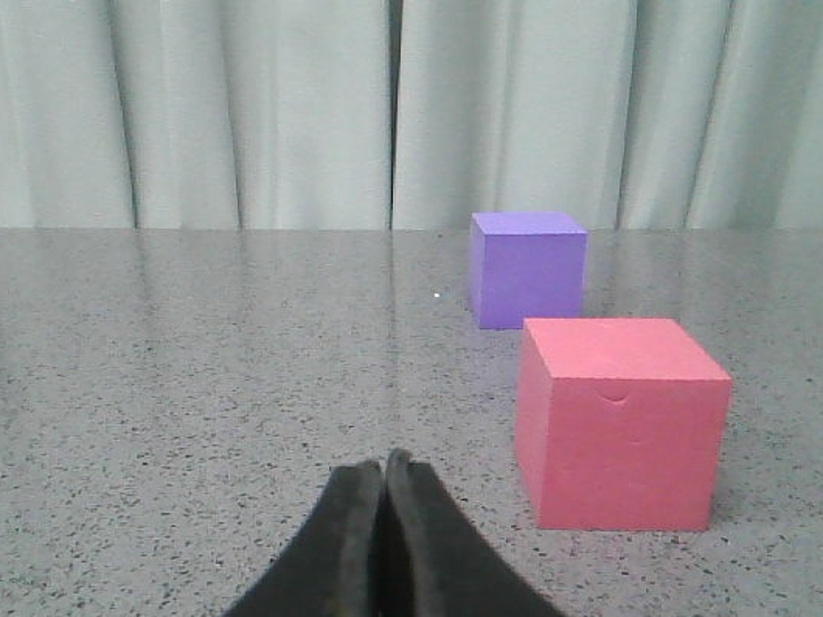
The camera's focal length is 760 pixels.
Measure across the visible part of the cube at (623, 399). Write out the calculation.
Actual span ≈ 8.1 cm
Edges: (623, 319), (623, 529)
Apparent span = 529 − 319 = 210 px
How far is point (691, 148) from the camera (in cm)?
69.6
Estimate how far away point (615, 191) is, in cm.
70.9
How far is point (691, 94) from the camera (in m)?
0.674
